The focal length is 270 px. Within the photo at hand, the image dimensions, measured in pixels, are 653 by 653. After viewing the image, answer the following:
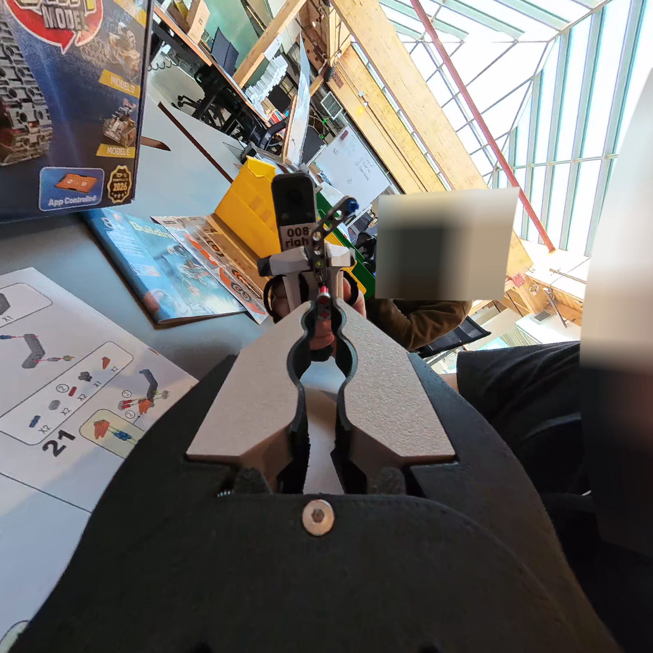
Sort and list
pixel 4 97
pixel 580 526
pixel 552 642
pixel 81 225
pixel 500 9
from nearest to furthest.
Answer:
pixel 552 642
pixel 4 97
pixel 81 225
pixel 580 526
pixel 500 9

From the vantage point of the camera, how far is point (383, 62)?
4.92 metres

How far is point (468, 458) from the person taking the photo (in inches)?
2.50

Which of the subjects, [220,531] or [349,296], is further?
[349,296]

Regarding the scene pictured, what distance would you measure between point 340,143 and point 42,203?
3898 mm

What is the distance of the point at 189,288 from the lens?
0.27 metres

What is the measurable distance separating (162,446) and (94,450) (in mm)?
107

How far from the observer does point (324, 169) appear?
11.398ft

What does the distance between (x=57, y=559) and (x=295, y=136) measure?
140.5 centimetres

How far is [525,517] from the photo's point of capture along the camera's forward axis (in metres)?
0.05

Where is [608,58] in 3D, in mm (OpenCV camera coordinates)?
(4327, -4118, 4207)

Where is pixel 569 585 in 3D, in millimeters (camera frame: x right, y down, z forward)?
(40, 43, 45)

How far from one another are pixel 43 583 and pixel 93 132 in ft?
0.79

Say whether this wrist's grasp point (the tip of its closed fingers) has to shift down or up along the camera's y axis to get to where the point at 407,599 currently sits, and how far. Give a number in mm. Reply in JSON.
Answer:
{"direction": "down", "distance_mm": 55}

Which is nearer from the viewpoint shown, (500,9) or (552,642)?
(552,642)

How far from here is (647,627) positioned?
211 mm

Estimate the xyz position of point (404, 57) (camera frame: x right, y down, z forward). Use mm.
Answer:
(1404, -4815, 4907)

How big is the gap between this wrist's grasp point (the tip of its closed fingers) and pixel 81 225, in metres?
0.22

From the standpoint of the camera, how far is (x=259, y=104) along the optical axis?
14.031ft

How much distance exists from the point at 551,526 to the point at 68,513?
168 millimetres

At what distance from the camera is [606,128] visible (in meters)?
4.65

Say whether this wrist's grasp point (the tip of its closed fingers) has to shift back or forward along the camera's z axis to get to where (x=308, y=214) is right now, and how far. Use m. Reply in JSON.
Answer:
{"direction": "forward", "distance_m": 0.145}

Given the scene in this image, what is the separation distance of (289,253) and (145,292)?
0.13 meters

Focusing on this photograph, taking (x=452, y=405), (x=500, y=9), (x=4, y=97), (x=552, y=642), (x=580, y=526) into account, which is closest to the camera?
(x=552, y=642)

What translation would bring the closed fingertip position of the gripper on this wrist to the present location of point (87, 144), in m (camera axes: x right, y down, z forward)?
(-0.156, -0.105, 0.027)

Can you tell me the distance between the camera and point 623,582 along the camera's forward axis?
229 millimetres
